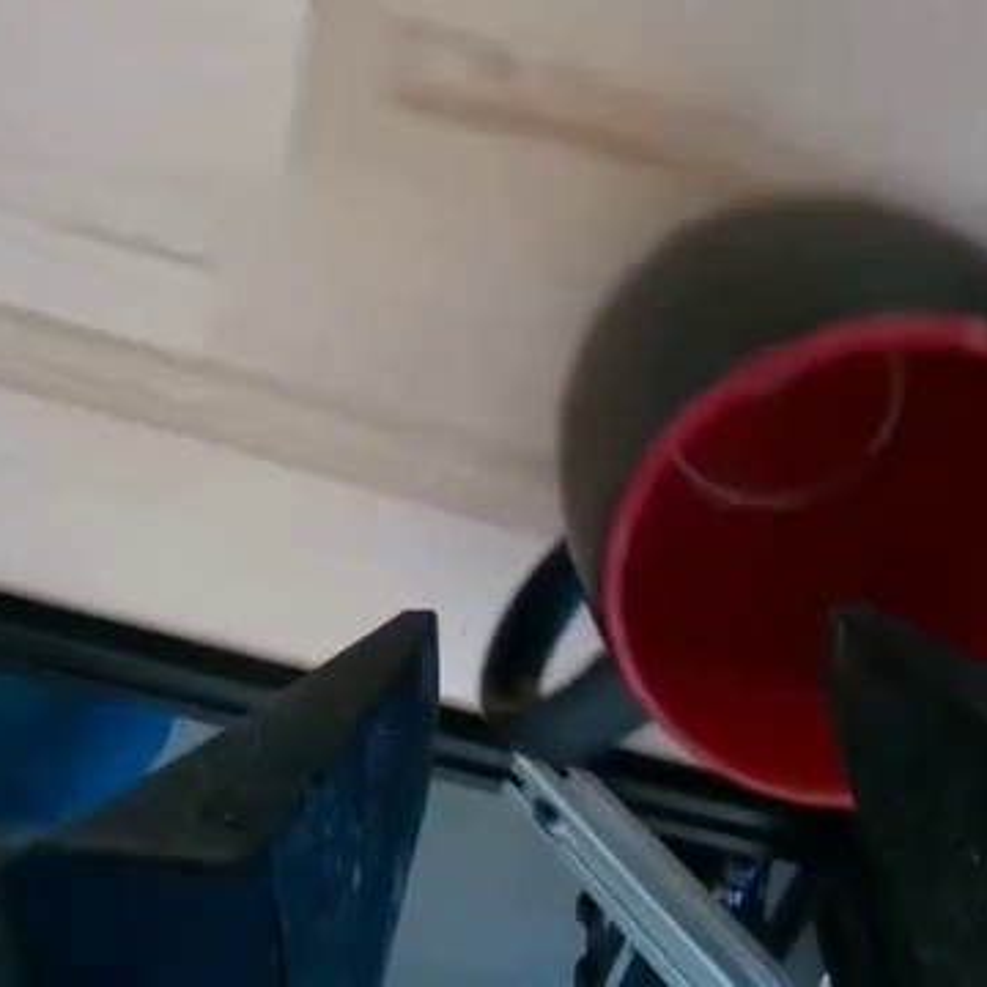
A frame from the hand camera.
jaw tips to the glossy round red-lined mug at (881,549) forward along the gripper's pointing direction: 11.8 cm.
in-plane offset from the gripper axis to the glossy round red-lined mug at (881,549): 7.5 cm to the right / 4.0 cm down.
